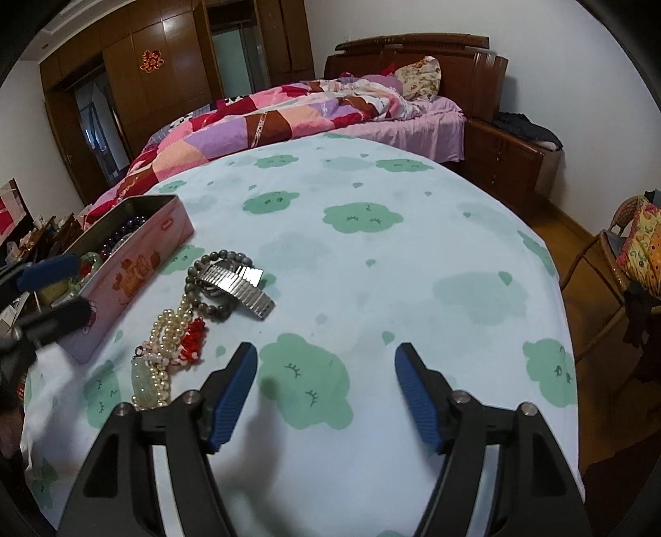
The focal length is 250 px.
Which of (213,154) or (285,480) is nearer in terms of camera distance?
(285,480)

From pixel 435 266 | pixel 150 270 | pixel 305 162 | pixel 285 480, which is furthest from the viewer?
pixel 305 162

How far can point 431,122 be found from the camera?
40.71 inches

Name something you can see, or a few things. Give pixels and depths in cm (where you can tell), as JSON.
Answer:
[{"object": "open pink rectangular tin box", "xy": [136, 264], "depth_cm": 19.2}, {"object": "grey-green bead bracelet", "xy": [191, 288]}, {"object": "bright patterned cushion", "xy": [636, 248]}, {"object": "pale jade pendant", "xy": [144, 383], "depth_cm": 12.2}, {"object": "silver metal expanding watch band", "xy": [238, 285]}, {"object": "wooden-framed bed", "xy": [314, 108], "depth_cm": 95.2}]

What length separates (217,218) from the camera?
0.859ft

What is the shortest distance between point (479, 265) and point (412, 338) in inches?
3.06

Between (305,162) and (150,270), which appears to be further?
(305,162)

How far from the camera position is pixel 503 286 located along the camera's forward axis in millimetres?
137

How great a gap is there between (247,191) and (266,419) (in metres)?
0.262

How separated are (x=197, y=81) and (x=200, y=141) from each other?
8.261 feet

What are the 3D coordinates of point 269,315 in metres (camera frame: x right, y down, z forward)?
(-0.035, 0.022, 0.163)

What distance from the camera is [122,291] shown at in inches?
7.11

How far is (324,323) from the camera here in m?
0.151

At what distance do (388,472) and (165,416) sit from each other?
0.304ft

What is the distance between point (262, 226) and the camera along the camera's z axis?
9.20 inches

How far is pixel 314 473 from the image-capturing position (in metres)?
0.090

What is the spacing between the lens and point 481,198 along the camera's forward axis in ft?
0.694

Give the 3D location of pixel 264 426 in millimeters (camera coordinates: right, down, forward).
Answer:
(-29, 72, 110)
